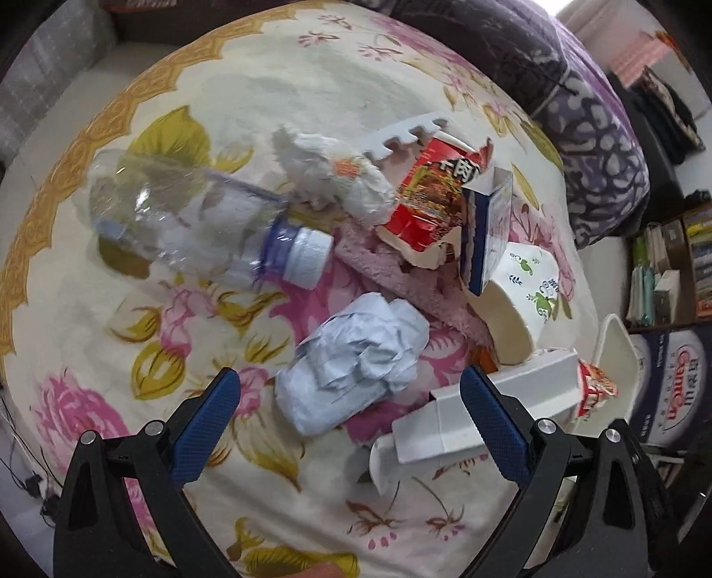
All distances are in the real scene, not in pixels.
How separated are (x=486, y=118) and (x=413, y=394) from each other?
0.910 ft

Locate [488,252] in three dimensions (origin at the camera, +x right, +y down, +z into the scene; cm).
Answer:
(7.3, -2.3, 13.2)

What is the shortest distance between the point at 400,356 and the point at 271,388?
8.1cm

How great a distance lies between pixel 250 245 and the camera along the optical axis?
0.129 m

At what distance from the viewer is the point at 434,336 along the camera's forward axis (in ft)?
0.595

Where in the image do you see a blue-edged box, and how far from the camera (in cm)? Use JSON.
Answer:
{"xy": [490, 236], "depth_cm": 12.9}

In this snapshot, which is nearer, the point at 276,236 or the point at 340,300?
the point at 276,236

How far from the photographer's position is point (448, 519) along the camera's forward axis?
0.163 meters

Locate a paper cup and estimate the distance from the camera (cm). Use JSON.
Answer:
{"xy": [521, 303], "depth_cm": 15.1}

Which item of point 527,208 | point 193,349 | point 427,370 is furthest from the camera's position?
point 527,208

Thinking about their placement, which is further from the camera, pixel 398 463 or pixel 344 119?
pixel 344 119

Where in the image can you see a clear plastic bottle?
(196, 227)

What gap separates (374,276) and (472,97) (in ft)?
0.826

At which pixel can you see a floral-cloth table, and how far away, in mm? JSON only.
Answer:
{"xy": [312, 80], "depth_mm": 188}

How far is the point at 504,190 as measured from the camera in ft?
0.454

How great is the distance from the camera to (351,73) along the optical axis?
19.3 centimetres

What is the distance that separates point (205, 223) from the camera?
0.130 metres

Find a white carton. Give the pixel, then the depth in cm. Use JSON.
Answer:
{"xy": [441, 430], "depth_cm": 13.2}

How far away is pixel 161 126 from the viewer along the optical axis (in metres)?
0.158

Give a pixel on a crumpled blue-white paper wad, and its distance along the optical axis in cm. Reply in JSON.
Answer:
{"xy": [356, 351], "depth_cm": 13.0}

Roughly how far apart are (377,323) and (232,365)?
3.64 inches

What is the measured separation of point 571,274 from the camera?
0.228 meters

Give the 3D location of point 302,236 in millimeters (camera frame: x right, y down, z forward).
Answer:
(-24, -29, 133)
